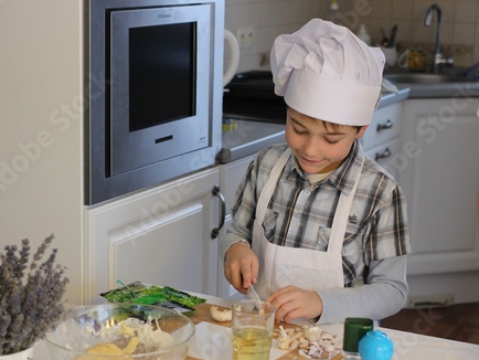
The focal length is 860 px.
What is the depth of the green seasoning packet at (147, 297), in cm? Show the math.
Edge pixels: (111, 289), (202, 303)
True span across the line of sight ≈ 16.2 cm
Span in pixels = √((202 - 111)² + (303 - 289)²) = 92 px
Depth = focal length · true span / span in pixels = 860 · 16.2 / 92 = 151.4 cm
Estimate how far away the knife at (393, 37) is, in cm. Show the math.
Edge pixels: (395, 24), (390, 47)
True span across the line of sight ≈ 11.8 cm
Span in pixels = √((395 - 390)² + (47 - 24)²) = 24 px
Depth = focal length · true span / span in pixels = 860 · 11.8 / 24 = 422.8 cm
